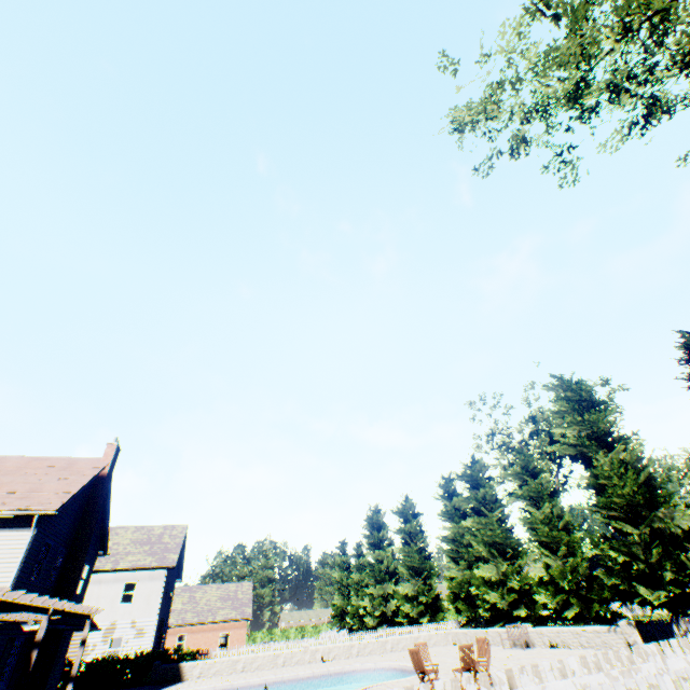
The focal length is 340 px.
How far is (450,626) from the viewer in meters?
25.9

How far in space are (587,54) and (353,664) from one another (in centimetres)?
2820

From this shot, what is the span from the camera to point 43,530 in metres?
15.6

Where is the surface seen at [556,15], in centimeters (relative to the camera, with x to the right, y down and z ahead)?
(667, -1037, 1086)

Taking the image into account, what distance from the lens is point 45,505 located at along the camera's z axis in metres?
15.8

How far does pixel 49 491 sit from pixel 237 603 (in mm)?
40842

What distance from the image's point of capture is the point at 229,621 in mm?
43844

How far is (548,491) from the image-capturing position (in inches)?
925

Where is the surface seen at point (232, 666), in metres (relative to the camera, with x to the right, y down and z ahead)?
(-6.95, 19.87, 21.30)

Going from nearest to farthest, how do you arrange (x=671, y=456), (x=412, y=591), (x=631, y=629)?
(x=631, y=629) → (x=412, y=591) → (x=671, y=456)

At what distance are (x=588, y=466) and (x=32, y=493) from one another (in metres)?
29.7

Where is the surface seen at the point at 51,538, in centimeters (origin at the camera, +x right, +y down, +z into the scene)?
(-1394, 919, 1638)

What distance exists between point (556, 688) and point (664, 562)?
17.6 meters

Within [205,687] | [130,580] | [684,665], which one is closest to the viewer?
[684,665]

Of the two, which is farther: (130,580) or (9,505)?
(130,580)

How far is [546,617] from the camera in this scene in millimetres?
23109

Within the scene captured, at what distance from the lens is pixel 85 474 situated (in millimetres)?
19328

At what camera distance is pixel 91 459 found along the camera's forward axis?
2152 centimetres

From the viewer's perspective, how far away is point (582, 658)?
476cm

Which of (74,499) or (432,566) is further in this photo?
(432,566)

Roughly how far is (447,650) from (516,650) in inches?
200

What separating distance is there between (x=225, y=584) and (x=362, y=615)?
67.3 ft

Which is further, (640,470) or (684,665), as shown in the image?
(640,470)
